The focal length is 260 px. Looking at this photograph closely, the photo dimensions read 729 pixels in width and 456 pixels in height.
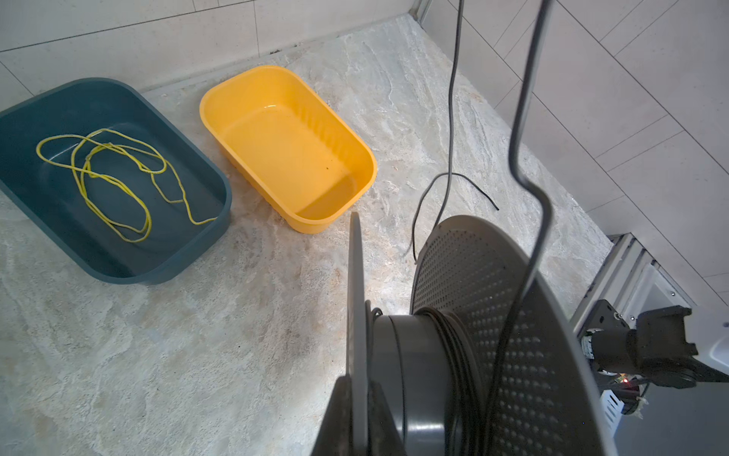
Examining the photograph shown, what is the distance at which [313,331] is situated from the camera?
0.350 meters

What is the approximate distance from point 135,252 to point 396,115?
1.604 feet

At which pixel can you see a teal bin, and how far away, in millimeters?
(118, 253), 315 millimeters

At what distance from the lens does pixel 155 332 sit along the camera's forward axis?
305 millimetres

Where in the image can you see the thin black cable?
(458, 355)

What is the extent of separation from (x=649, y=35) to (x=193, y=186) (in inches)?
31.06

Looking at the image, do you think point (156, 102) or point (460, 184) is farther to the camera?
point (460, 184)

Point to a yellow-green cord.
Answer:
[112,179]

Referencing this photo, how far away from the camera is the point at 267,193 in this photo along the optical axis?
0.333 metres

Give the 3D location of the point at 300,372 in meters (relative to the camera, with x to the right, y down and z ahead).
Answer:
(-0.066, 0.156, 0.330)

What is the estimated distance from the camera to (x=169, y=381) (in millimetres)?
294

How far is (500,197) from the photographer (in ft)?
1.722

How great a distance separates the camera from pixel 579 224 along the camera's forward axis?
56.2 cm

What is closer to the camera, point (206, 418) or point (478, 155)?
point (206, 418)

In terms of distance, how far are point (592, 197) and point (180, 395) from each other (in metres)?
0.881

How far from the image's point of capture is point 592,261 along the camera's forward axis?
0.536m

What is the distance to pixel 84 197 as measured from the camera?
321 millimetres

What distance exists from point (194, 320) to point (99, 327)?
0.098 meters

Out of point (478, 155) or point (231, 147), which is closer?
point (231, 147)

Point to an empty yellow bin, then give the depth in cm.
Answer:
[284,150], 42.4 cm

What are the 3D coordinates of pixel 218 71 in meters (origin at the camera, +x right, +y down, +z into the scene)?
(-0.239, -0.287, 0.455)
